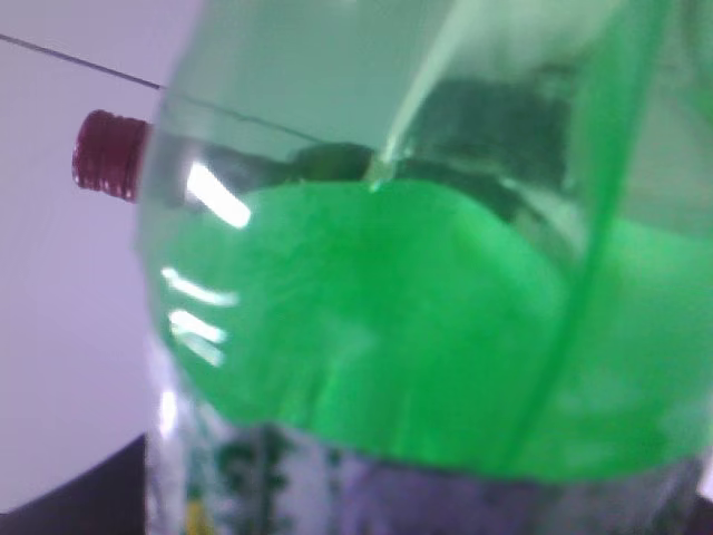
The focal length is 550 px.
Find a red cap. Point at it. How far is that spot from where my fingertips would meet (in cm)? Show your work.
Where the fingertips would meet: pixel (370, 399), depth ≈ 12.0 cm
Red cap: pixel (107, 156), depth ≈ 19.0 cm
Ahead = object depth − fingertip depth = 19.0 − 12.0 = 7.0 cm
Right of the fingertips ≈ -9.0 cm
Down from the fingertips ≈ -6.5 cm
Distance = √(ahead² + right² + down²) = √(7.0² + (-9.0)² + (-6.5)²) = 13.1 cm
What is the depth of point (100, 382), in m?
0.46
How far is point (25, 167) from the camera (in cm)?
39.9
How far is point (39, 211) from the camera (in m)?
0.41
